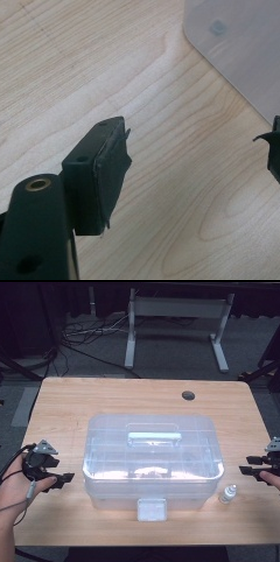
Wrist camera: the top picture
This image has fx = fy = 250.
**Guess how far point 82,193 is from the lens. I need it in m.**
roughly 0.080 m

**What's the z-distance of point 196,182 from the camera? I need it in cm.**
roughly 16.1 cm

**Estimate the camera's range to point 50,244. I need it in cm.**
roughly 5.7 cm

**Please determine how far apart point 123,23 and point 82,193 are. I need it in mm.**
roughly 161 mm

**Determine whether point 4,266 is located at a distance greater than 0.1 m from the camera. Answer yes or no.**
no

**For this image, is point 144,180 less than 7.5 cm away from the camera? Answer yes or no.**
no

